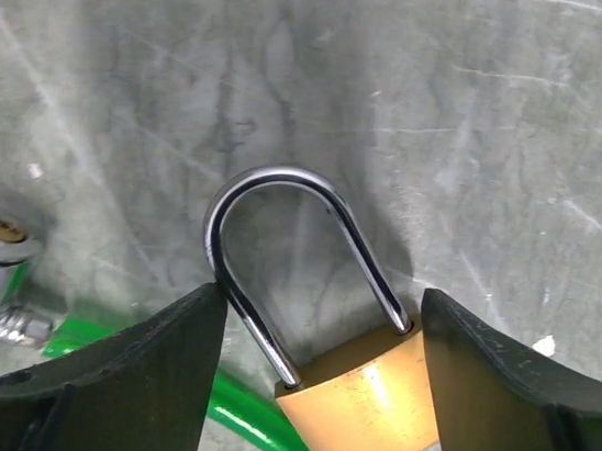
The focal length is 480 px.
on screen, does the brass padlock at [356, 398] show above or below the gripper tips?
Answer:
The brass padlock at [356, 398] appears below the gripper tips in the photo.
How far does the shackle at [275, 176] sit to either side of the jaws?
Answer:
The lateral offset of the shackle at [275, 176] from the gripper fingertips is 1.4 cm left.
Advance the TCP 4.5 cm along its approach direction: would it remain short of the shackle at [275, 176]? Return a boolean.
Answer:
false
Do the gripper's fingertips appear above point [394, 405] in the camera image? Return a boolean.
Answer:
True.
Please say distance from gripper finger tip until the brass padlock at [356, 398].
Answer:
The separation between the fingertips and the brass padlock at [356, 398] measures 3.6 cm.
